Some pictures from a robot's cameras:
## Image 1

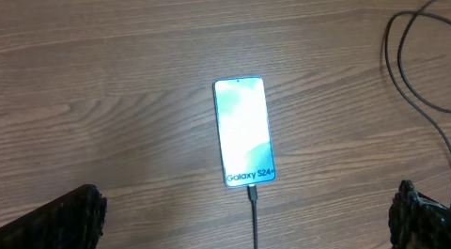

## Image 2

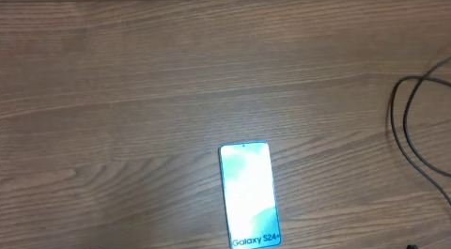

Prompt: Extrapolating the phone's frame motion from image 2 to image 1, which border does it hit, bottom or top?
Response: top

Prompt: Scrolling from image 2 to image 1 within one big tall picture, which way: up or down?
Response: down

